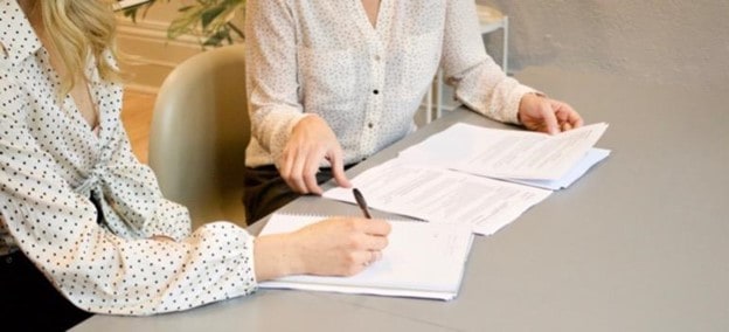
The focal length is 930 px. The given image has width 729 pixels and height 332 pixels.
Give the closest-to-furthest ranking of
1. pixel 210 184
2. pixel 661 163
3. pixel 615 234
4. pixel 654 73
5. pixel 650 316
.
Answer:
pixel 650 316, pixel 615 234, pixel 661 163, pixel 210 184, pixel 654 73

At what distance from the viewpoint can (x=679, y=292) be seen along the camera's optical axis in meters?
1.10

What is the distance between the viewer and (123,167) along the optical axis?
1383mm

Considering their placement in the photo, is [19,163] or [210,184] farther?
[210,184]

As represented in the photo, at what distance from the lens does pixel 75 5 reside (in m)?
1.19

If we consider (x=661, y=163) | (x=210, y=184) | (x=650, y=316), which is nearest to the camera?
(x=650, y=316)

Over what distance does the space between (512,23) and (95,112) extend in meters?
1.81

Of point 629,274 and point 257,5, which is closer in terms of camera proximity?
point 629,274

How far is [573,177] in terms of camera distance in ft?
4.71

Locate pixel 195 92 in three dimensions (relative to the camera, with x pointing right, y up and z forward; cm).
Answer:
(-30, 13, 168)

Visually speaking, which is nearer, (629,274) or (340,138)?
(629,274)

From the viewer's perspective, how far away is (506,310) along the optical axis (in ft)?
3.45

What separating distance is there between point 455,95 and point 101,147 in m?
0.76

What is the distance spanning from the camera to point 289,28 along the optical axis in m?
1.63

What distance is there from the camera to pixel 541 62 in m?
2.87

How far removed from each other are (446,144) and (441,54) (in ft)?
1.02

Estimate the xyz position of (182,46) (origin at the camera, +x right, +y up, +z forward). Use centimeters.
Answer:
(-77, 51, 395)

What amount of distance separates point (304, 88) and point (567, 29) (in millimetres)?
1363

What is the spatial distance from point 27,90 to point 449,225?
567 mm

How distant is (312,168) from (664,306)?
54 cm

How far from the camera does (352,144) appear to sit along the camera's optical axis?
171 centimetres

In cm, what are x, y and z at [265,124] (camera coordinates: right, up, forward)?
(-17, 7, 156)

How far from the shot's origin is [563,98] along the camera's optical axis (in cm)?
180
